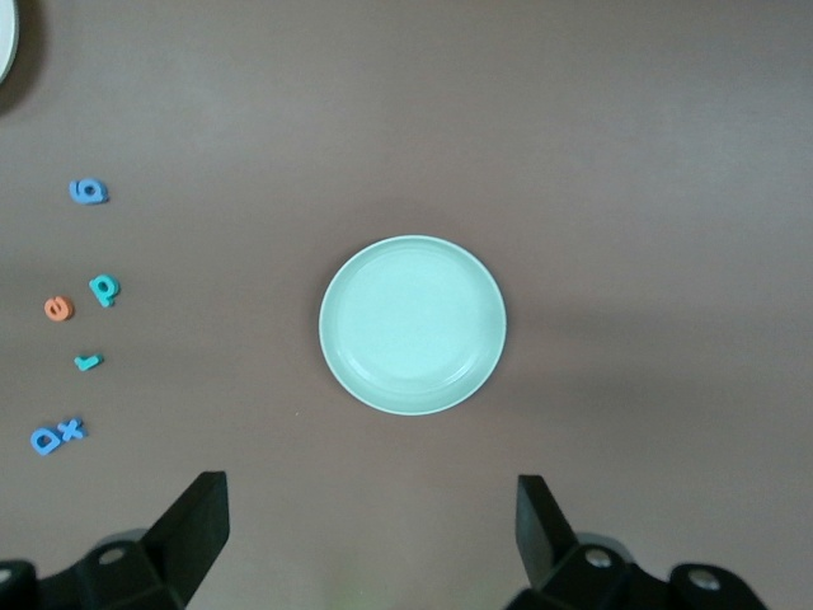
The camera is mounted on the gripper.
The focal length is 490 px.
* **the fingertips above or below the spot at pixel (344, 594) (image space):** above
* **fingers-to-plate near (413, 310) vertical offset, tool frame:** 0.5 in up
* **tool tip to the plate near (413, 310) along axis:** 14.9 in
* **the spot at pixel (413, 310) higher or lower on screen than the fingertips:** higher
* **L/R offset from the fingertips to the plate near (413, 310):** 0.7 in right
